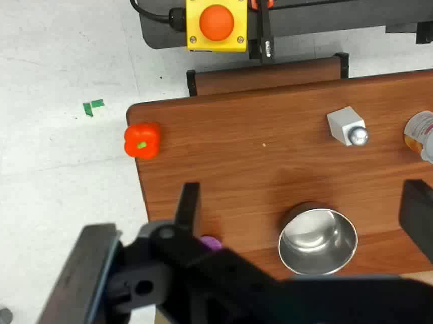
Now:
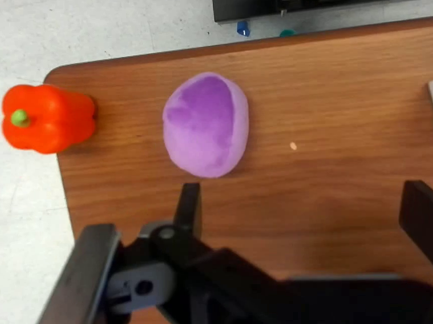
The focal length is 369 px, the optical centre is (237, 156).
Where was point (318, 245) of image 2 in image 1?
[275, 192]
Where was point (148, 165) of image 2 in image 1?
[187, 157]
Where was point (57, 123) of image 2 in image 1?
[153, 144]
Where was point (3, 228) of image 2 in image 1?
out of view
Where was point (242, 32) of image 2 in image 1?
hidden
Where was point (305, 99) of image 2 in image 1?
[269, 122]
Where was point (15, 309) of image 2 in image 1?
[10, 256]
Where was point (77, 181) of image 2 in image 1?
[148, 166]
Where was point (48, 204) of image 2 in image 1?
[34, 166]
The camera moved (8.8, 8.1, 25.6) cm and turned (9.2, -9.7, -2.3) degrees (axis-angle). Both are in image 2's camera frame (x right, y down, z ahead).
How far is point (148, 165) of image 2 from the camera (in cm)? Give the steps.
In image 1: (187, 157)
Lens distortion: small
Without the rotation = (187, 157) rotated by (-9.2, 9.7, 2.3) degrees = (248, 216)
Shift in x = 248 − 148 = 100 px
Pixels from centre = 248 − 237 = 11 px
Depth = (focal length × move right − pixels from centre × move ahead) / shift = (369 × 8.8 − 11 × 25.6) / 100 = (3247.2 − 281.6) / 100 = 2965.6 / 100 = 29.7 cm
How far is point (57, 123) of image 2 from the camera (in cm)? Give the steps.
In image 1: (153, 144)
Lens distortion: small
Without the rotation = (153, 144) rotated by (-9.2, 9.7, 2.3) degrees = (216, 201)
Shift in x = 216 − 57 = 159 px
Pixels from centre = 216 − 237 = -21 px
Depth = (focal length × move right − pixels from centre × move ahead) / shift = (369 × 8.8 − (-21) × 25.6) / 159 = (3247.2 − (-537.6)) / 159 = 3784.8 / 159 = 23.8 cm
